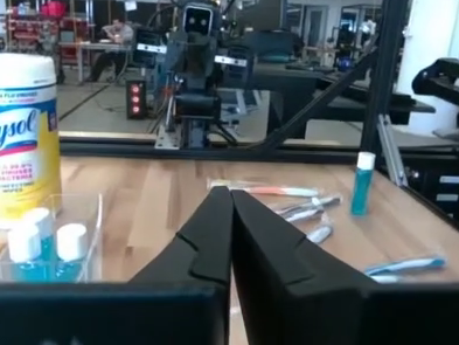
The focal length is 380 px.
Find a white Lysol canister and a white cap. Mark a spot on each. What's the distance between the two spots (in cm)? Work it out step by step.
White Lysol canister: at (8, 80), depth ≈ 44.2 cm
White cap: at (72, 232), depth ≈ 30.6 cm
Gap in the image plane ≈ 18.7 cm
Depth gap = 44.2 - 30.6 = 13.6 cm
Total distance = √(gap in the image plane² + depth gap²) = √(18.7² + 13.6²) = 23.1 cm
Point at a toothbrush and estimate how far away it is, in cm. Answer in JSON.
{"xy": [423, 263], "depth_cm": 44.4}
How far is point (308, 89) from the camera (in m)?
1.176
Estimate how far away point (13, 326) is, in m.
0.036
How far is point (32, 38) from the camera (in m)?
4.721
